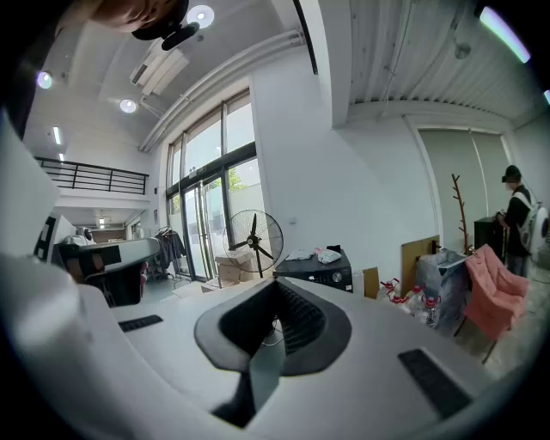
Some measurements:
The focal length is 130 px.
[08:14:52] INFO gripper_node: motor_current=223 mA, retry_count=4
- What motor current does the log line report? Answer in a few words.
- 223 mA
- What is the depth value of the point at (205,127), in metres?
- Roughly 3.47m.
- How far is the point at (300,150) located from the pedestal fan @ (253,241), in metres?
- 1.62m
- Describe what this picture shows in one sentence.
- A fisheye view of a bright, high-ceilinged room with tall windows, a large fan, a pink-covered chair, assorted clutter and a person in a black cap on the right, seen over a pale surface with a dark-rimmed opening.
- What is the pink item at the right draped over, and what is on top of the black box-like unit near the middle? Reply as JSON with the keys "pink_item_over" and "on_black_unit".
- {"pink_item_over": "a chair", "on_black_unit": "light-coloured crumpled items"}
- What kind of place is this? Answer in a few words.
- A high-ceilinged indoor workspace
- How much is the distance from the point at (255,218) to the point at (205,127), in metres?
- That's roughly 3.91m.
